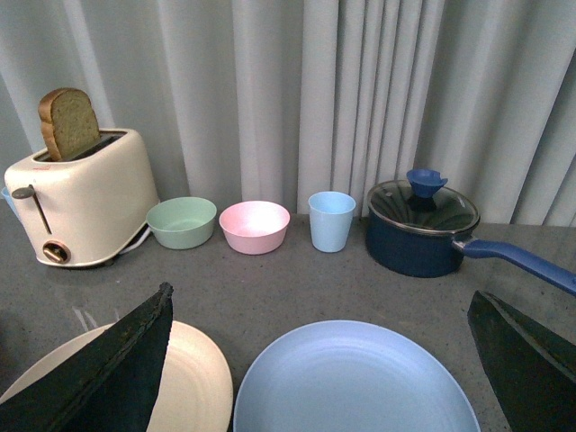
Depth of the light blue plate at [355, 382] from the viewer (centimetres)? That's 37.9 cm.
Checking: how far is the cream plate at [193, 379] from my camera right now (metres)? About 0.376 m.
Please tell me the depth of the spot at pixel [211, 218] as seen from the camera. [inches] Maybe 23.9 in.
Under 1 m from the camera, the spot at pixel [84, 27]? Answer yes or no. Yes.
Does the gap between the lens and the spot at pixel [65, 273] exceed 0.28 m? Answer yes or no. Yes.
